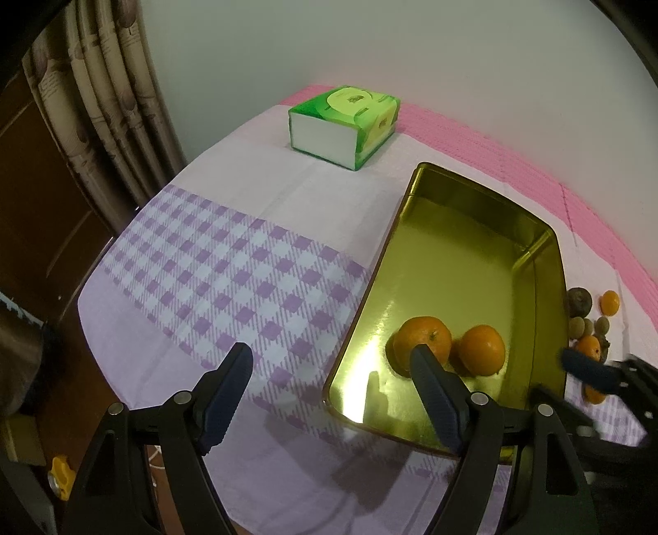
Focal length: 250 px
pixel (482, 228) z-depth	25.3 centimeters.
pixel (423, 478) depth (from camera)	13.7 centimeters.
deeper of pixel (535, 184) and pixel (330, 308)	Pixel (535, 184).
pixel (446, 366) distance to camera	17.9 centimeters.
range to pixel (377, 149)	31.5 centimeters.
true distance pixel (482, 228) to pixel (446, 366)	17.1 centimeters.
